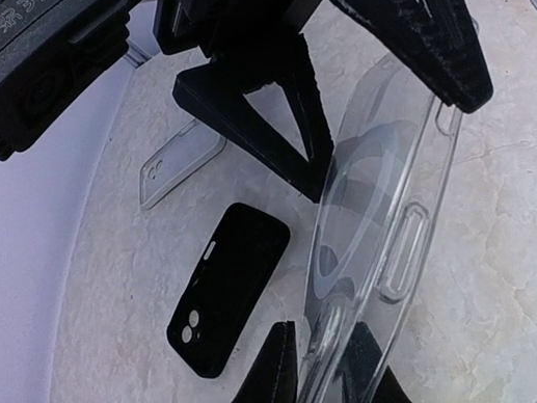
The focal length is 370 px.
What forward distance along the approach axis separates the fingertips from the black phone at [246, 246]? approx. 17.7 cm
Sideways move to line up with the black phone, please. left: 5.8 cm
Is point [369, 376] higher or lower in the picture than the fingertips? lower
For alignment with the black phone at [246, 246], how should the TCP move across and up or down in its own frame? left: 5.8 cm; down: 11.8 cm
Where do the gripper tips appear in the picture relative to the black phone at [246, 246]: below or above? below
